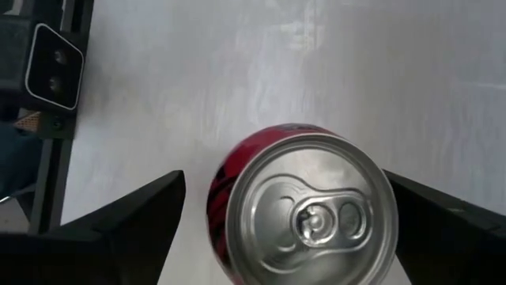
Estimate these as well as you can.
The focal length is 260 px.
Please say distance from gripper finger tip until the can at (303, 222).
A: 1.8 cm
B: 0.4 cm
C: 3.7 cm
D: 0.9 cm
C
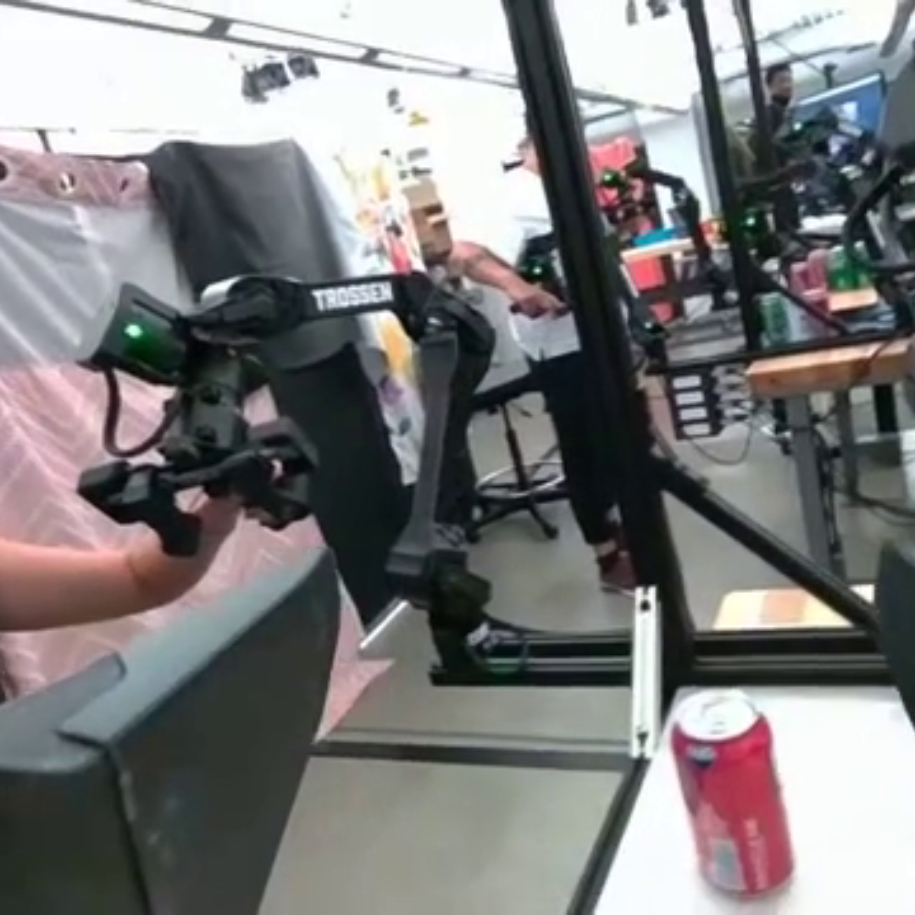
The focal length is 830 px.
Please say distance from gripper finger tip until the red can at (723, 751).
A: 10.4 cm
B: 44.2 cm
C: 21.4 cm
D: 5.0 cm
B
